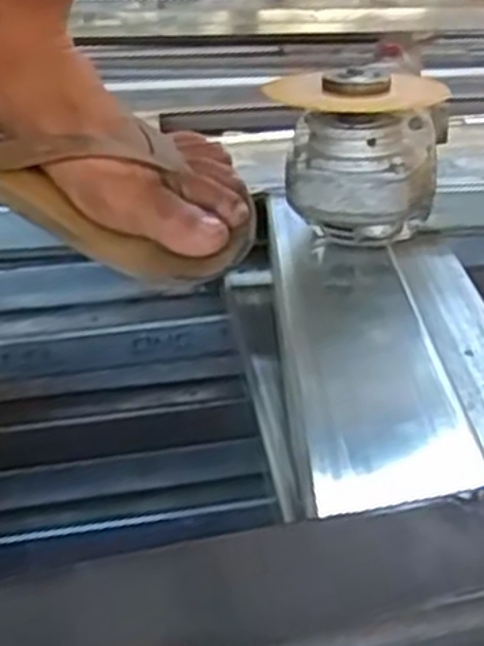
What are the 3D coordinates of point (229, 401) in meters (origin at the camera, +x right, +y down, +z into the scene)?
(-0.007, 0.051, 0.683)

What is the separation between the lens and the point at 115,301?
656 mm

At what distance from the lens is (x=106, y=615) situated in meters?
0.200

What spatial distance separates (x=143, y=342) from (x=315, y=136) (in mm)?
260

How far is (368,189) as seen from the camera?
0.405 meters

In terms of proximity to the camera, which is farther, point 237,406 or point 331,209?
point 237,406

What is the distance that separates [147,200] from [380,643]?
0.354m

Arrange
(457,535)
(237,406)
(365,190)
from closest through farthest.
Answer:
(457,535)
(365,190)
(237,406)

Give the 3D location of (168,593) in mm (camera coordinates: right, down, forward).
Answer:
(-13, 52, 206)

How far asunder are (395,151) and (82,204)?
7.60 inches

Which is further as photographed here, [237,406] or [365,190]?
[237,406]

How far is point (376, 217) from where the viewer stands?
16.19 inches

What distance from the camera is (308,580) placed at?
0.206 m

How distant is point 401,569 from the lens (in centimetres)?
20.6

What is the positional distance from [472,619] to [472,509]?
31 mm

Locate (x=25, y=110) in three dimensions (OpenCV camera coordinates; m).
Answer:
(-0.116, -0.114, 0.519)

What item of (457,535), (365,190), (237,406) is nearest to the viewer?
(457,535)

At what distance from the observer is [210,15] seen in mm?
2239

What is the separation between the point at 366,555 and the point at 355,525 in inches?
0.42

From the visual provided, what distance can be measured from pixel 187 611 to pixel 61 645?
2.3cm

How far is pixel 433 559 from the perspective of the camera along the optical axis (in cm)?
20.7

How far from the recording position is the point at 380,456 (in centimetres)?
40.7
